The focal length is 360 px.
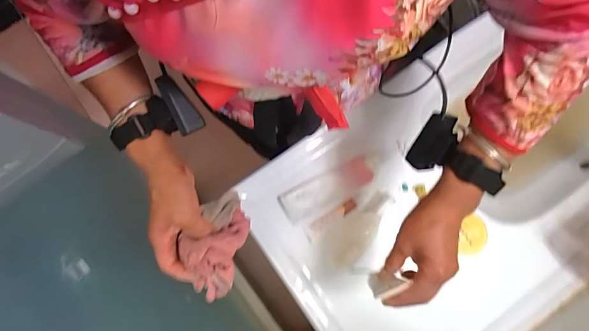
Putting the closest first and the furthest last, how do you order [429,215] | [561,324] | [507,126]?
[507,126] < [429,215] < [561,324]

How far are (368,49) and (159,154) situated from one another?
0.254 metres

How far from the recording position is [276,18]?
0.839ft

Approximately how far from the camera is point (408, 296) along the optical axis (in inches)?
15.60

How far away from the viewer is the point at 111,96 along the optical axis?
38.6cm

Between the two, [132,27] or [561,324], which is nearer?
[132,27]

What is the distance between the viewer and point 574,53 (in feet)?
0.976

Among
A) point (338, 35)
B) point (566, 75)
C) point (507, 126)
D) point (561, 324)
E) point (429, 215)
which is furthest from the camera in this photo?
point (561, 324)

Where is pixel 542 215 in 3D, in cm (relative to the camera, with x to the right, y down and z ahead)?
(43.2, 8.7, 62.4)

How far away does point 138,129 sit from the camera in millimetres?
390

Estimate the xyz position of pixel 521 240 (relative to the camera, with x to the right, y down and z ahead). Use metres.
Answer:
(0.397, 0.132, 0.627)

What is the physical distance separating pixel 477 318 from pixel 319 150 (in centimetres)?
38.7

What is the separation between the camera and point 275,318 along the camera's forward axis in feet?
3.872

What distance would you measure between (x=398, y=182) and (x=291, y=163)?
0.189 m

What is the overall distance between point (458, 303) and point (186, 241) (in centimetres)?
48.0

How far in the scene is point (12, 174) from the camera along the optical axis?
12.27 inches

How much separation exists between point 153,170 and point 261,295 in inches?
36.25

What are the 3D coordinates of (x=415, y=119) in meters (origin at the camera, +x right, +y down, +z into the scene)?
(0.214, -0.081, 0.633)

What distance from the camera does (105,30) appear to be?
0.368 m

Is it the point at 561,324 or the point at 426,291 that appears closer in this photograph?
the point at 426,291

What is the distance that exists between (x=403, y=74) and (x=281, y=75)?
0.394m

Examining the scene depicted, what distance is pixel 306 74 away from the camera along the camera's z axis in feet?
1.020
